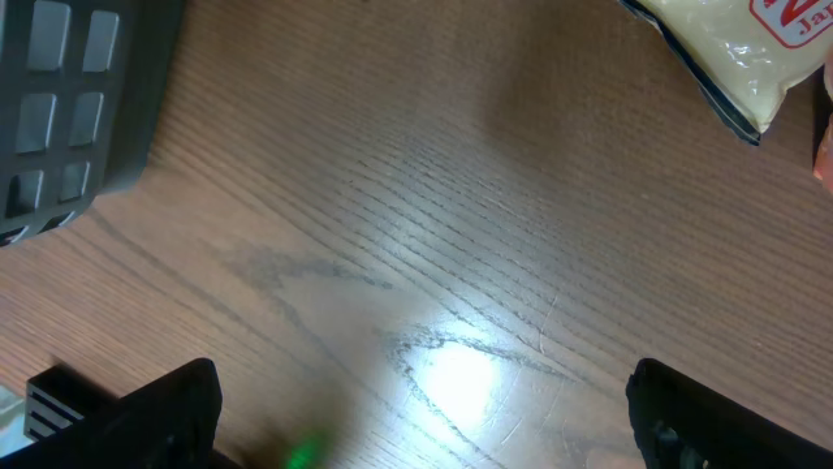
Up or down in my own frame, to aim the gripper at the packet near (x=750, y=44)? up
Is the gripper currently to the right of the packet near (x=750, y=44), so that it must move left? no
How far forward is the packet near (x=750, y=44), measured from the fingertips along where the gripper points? 2.9 in
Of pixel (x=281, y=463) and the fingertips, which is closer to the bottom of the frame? pixel (x=281, y=463)
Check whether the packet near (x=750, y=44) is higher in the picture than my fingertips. yes
